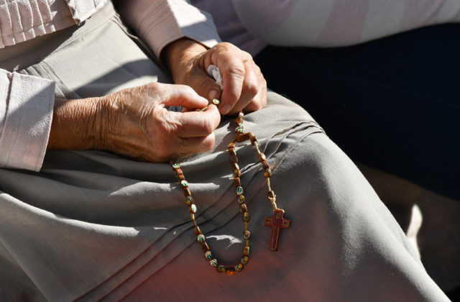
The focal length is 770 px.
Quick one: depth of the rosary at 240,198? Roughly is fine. 74 centimeters
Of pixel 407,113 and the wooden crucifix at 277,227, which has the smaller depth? The wooden crucifix at 277,227
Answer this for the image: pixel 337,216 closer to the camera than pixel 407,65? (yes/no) Yes
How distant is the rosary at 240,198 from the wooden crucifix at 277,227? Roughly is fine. 5 centimeters
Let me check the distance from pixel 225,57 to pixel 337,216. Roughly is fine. 22 centimeters
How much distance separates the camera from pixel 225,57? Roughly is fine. 83 centimeters
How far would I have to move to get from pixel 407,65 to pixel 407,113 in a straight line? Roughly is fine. 7 centimeters
